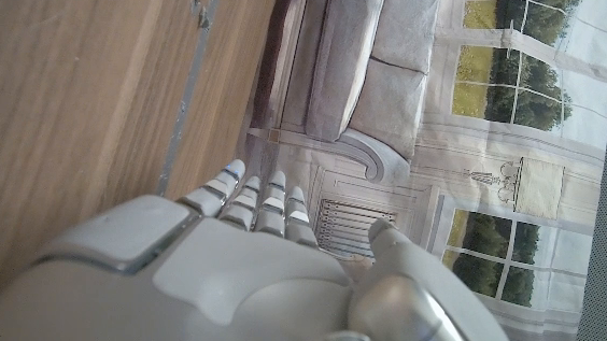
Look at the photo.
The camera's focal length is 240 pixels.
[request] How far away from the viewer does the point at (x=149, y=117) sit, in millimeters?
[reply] I'd say 184 mm.
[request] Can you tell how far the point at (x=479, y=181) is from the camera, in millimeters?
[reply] The depth is 524 mm.
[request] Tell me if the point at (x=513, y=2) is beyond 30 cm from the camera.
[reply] Yes
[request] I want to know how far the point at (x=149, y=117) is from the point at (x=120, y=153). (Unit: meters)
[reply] Roughly 0.036 m in a straight line.
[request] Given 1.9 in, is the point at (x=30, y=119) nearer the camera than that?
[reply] No
